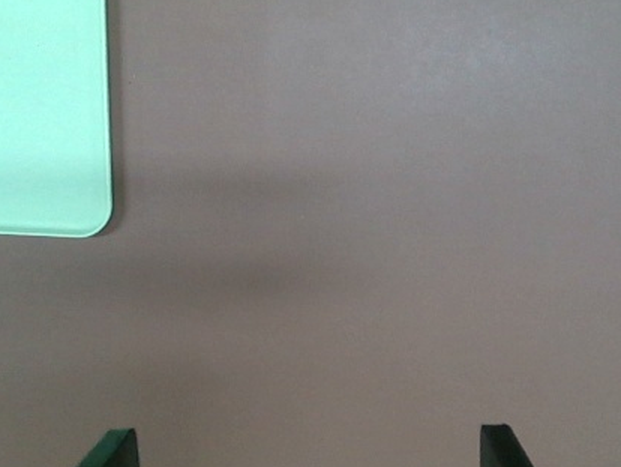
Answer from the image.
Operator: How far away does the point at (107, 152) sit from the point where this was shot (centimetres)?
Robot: 58.9 centimetres
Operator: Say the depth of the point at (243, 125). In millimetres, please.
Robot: 574 millimetres
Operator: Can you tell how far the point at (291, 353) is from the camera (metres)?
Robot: 0.624 metres
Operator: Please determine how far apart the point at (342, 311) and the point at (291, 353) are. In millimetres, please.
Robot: 72 millimetres
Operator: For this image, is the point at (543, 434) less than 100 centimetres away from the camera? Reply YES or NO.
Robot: YES
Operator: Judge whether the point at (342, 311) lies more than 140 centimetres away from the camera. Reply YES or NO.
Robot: NO
